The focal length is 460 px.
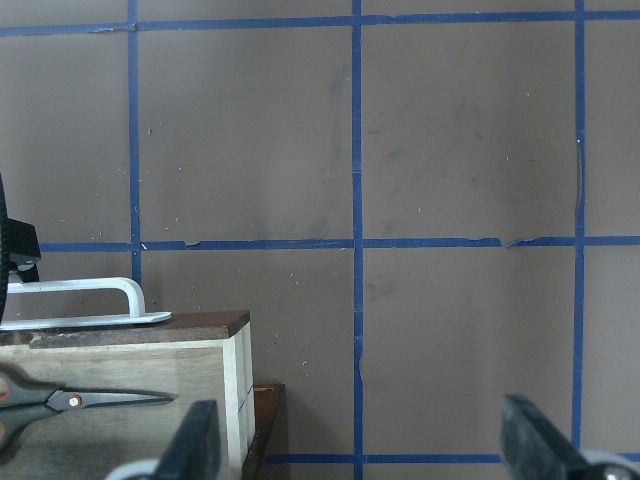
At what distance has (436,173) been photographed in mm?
500

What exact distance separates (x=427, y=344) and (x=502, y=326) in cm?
8.3

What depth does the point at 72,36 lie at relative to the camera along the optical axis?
1.653ft

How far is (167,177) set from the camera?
50.9 centimetres

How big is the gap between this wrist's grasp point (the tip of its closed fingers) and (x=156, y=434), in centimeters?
26.2

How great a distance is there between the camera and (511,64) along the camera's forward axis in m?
0.492

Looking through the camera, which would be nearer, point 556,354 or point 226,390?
point 226,390

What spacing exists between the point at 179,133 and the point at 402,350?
340 mm

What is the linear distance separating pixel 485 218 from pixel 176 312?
353 millimetres

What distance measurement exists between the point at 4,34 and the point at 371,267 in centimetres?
47.7

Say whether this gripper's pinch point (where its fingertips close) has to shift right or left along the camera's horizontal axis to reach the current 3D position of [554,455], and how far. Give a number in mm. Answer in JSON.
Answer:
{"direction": "right", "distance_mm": 44}

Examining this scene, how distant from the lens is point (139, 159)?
0.508m

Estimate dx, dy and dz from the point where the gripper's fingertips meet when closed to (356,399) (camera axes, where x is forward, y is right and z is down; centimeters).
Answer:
(35.2, 2.7, 11.7)

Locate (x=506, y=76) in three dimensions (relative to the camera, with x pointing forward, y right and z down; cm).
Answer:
(49.3, 19.7, -17.5)

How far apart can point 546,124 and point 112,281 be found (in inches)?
18.04

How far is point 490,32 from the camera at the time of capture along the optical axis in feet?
1.611

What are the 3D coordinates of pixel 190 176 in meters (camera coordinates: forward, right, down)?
(0.508, -0.143, -0.071)

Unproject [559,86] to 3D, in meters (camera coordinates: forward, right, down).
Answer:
(0.492, 0.253, -0.165)

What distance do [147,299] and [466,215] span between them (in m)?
0.362

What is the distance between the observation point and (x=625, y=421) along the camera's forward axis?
505 millimetres

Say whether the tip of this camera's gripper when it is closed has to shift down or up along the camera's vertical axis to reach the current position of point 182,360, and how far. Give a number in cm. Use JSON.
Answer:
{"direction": "down", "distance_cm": 3.3}

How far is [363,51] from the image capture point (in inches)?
19.53

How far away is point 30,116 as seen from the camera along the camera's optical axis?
510mm

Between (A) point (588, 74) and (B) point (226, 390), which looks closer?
(B) point (226, 390)
